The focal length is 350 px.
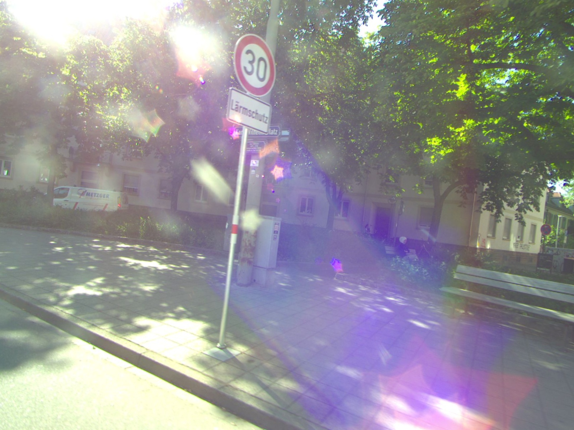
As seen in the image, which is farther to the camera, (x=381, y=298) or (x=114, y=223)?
(x=114, y=223)

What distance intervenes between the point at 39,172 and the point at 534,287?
110 ft

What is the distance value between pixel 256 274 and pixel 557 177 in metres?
18.1

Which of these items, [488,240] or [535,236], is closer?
[488,240]

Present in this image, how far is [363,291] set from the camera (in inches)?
293

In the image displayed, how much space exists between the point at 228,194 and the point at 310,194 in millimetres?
7185

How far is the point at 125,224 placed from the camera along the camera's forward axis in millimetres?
12493

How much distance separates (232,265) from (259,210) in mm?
2607

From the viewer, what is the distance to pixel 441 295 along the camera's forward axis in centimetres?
714

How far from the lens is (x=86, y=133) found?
14916 millimetres

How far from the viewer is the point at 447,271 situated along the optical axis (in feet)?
24.1

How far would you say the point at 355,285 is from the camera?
314 inches

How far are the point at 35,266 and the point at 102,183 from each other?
2599cm

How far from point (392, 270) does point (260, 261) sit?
3.08m

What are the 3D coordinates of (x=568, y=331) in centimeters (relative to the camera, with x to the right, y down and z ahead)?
(437, 175, 540)

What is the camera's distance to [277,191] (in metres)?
30.6

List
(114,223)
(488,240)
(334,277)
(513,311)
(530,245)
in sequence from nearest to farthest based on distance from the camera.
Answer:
(513,311), (334,277), (114,223), (488,240), (530,245)

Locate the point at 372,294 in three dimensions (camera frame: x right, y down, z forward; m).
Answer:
(1.73, 1.56, 7.12)

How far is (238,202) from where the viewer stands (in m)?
31.7

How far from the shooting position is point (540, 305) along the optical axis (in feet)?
19.5

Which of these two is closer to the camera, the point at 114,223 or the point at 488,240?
the point at 114,223

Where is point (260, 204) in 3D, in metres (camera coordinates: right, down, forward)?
(-0.51, -0.19, 6.85)

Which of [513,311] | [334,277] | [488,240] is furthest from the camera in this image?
[488,240]
